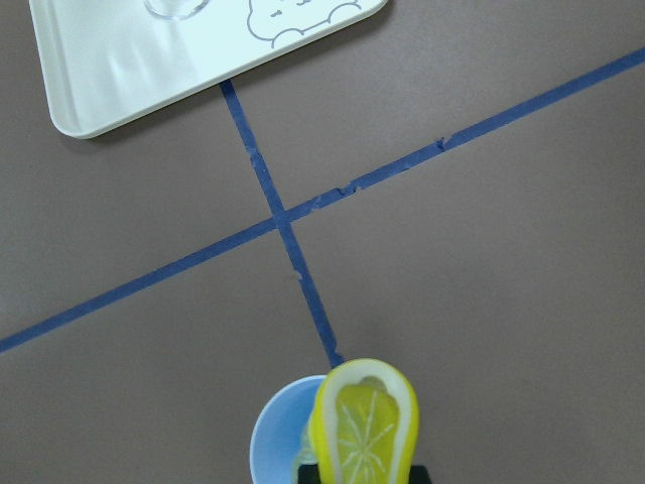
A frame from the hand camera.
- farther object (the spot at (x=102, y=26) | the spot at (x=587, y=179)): The spot at (x=102, y=26).
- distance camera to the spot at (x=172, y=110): 38.7 centimetres.
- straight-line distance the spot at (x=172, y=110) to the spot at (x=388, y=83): 17.8 centimetres.
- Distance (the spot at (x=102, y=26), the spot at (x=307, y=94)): 21.1 centimetres.
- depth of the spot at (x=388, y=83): 35.6 centimetres.
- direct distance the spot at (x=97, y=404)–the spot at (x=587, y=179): 38.1 centimetres.
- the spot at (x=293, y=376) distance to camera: 32.1 centimetres.
